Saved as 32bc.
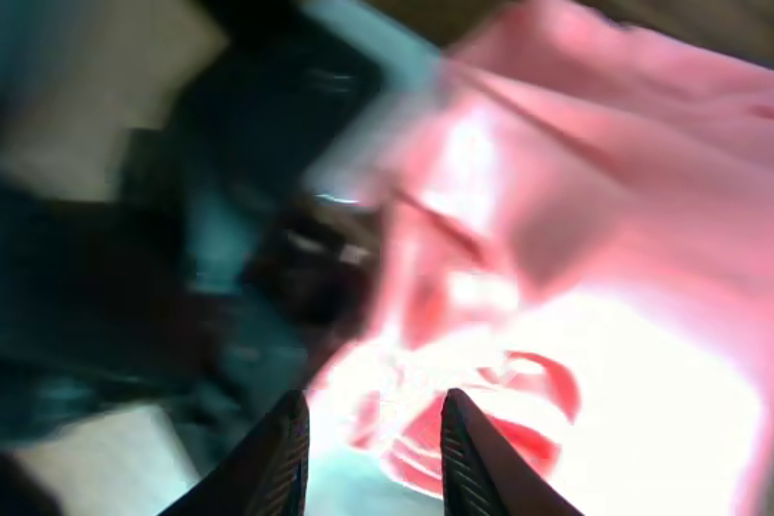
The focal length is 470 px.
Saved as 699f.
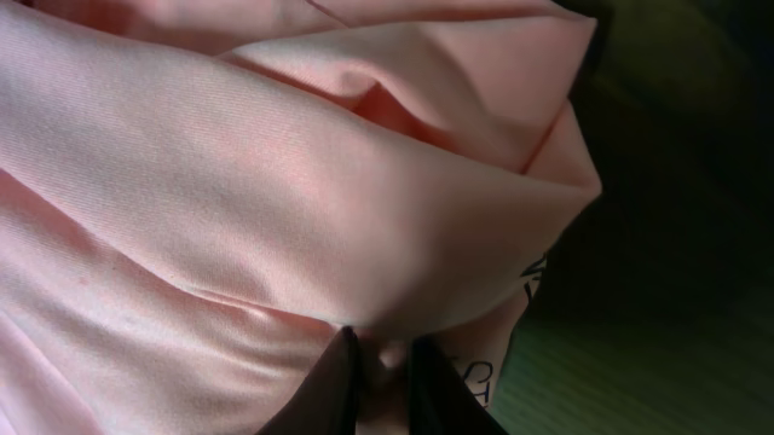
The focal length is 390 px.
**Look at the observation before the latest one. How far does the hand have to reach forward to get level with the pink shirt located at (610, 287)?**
approx. 0.10 meters

